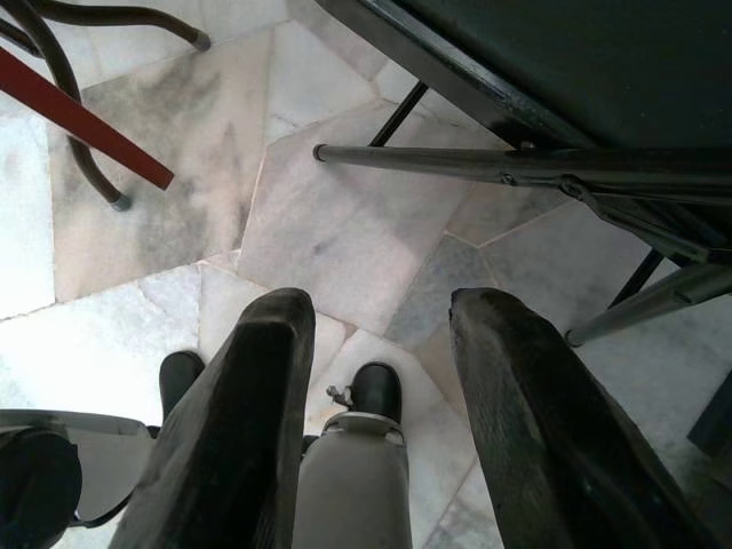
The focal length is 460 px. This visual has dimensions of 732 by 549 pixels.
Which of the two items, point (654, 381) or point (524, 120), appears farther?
point (654, 381)

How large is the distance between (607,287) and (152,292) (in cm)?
64.7

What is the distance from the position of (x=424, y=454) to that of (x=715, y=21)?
21.97 inches

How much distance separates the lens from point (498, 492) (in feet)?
0.257

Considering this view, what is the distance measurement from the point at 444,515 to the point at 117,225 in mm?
627

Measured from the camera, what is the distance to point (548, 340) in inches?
2.82

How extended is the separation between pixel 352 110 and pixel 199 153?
0.239m

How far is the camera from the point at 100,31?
724 millimetres

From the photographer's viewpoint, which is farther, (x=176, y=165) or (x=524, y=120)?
(x=176, y=165)

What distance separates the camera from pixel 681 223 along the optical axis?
23.2cm

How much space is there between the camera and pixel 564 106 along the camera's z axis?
0.235 meters

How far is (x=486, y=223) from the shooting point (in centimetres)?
65.0

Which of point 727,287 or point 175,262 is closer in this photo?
point 727,287

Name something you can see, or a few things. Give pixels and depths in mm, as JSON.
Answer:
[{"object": "marble floor", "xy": [344, 229], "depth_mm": 666}]

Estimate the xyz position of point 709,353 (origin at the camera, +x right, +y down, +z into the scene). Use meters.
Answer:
(0.461, 0.111, 0.614)

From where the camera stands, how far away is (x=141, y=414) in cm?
66.3

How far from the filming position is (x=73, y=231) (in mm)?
696

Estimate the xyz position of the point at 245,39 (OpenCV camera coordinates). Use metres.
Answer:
(-0.184, -0.355, 0.702)
